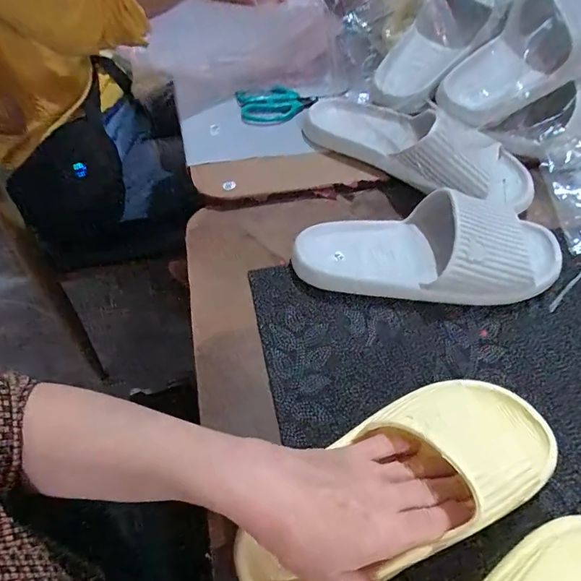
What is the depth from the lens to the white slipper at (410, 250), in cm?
43.9
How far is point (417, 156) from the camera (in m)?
0.501
